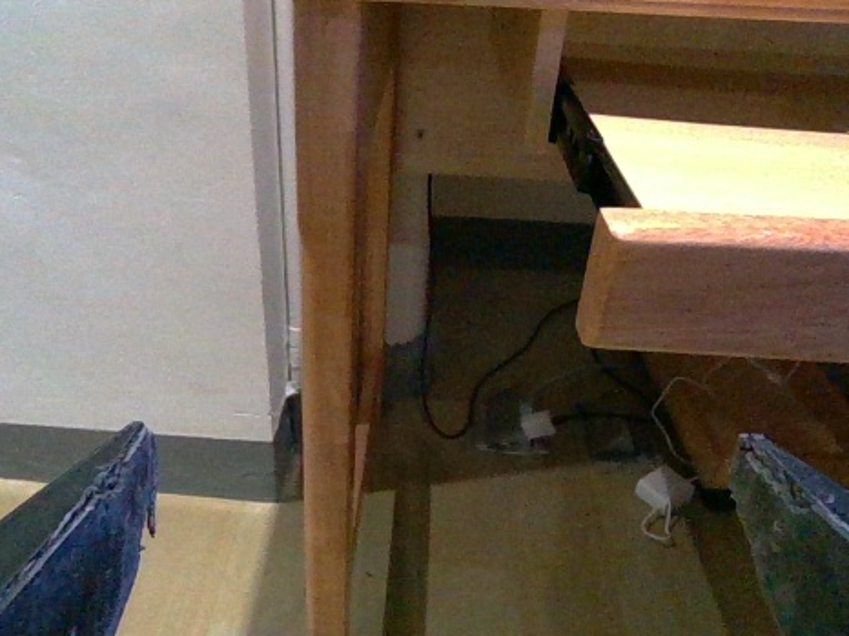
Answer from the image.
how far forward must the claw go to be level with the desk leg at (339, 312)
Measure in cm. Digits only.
35.5
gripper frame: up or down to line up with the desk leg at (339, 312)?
down
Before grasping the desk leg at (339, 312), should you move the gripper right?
No
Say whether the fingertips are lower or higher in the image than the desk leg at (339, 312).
Lower
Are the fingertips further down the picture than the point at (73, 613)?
No
